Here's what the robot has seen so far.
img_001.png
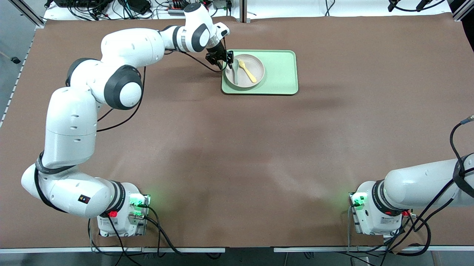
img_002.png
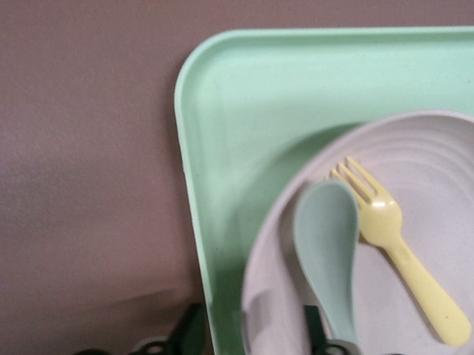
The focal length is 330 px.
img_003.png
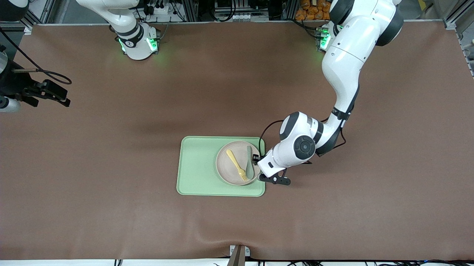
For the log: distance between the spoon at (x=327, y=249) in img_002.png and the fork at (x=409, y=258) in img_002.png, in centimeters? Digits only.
6.6
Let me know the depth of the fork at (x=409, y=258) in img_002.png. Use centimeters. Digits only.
19.5
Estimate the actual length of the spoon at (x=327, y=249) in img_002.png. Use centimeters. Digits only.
7.2
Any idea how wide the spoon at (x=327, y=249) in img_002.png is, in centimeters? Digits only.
2.6
